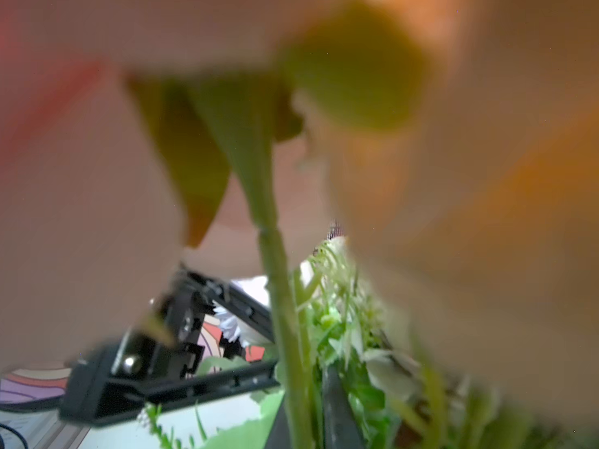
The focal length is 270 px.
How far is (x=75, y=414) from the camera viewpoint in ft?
0.32

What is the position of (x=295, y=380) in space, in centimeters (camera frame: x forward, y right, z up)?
(7.8, -0.1, -4.2)

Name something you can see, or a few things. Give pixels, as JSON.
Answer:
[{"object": "green rose stem", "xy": [277, 279]}]

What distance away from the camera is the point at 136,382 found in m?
0.10

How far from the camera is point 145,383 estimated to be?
105 mm

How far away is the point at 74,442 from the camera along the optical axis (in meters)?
0.43

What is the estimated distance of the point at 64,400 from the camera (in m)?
0.10

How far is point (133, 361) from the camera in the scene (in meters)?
0.10

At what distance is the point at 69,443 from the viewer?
0.43 m

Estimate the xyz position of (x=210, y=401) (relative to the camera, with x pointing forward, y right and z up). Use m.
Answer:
(0.105, -0.034, -0.063)

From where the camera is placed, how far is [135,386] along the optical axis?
0.10 metres
